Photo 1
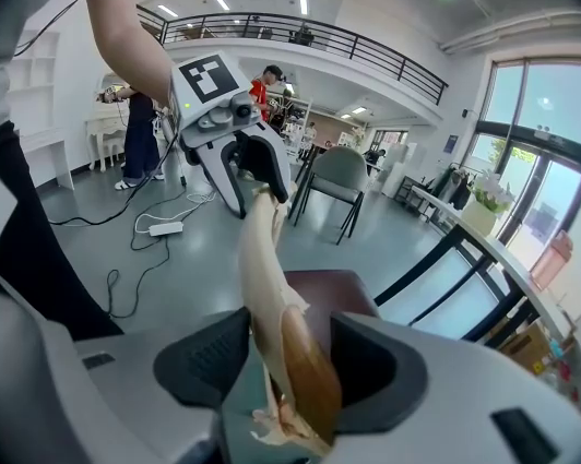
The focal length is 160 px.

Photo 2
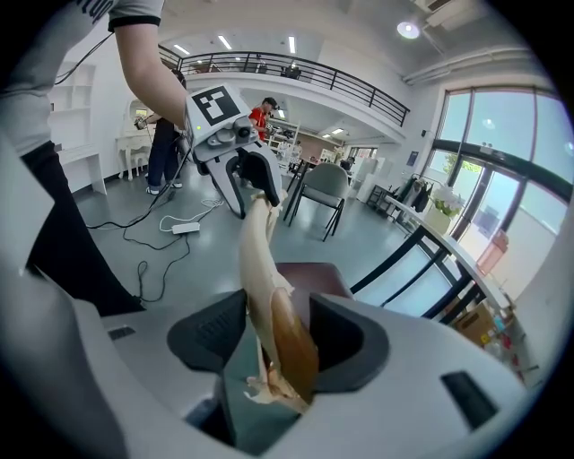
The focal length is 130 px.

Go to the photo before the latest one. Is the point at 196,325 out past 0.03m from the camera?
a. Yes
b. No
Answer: a
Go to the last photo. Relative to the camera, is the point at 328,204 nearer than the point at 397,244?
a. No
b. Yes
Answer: b
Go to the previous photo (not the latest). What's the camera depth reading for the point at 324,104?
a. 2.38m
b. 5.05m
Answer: b
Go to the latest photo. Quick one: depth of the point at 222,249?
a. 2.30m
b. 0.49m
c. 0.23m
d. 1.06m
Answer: d
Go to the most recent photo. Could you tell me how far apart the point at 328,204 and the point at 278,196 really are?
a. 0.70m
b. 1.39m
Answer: b
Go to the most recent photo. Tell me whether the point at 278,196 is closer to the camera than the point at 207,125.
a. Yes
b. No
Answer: b
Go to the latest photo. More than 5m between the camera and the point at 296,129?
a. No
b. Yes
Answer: a
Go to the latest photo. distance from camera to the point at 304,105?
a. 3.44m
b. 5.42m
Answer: a
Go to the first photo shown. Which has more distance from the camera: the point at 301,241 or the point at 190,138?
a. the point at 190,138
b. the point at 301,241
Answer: b
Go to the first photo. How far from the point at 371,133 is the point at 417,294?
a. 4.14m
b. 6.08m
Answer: b
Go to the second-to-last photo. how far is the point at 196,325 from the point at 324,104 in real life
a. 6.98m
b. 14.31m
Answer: a
